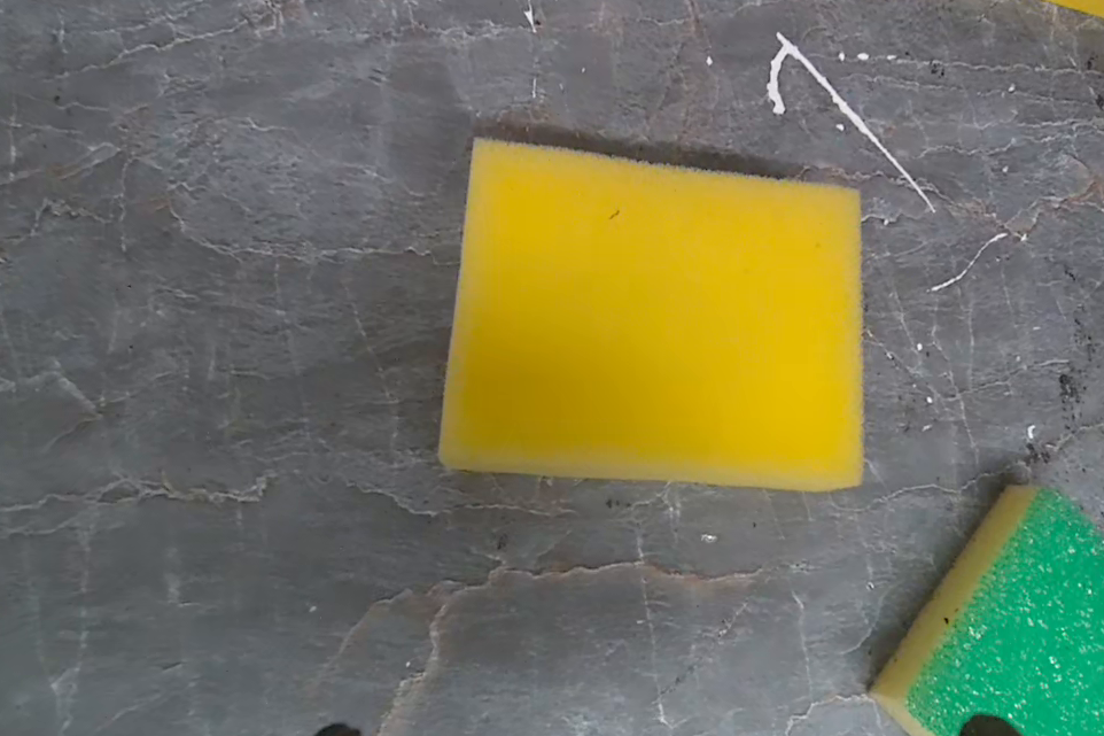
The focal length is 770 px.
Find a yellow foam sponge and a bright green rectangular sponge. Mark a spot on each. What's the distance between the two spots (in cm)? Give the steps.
Yellow foam sponge: pixel (661, 307), depth ≈ 18.1 cm
Bright green rectangular sponge: pixel (1044, 637), depth ≈ 19.5 cm
Gap in the image plane ≈ 12.5 cm
Depth gap = 19.5 − 18.1 = 1.4 cm
Distance = √(gap in the image plane² + depth gap²) = √(12.5² + 1.4²) = 12.6 cm
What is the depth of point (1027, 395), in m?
0.23
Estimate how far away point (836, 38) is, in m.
0.24
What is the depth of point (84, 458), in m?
0.18
